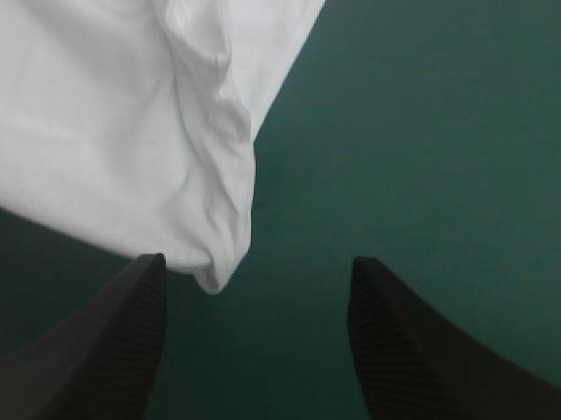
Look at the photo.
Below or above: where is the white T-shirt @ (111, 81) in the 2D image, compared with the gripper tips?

above

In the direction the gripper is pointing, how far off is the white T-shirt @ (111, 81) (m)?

0.134 m

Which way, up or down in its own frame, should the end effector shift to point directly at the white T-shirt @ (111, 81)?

up

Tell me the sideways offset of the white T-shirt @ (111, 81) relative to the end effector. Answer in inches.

left by 2.8 in

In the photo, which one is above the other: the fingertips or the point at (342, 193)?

the point at (342, 193)

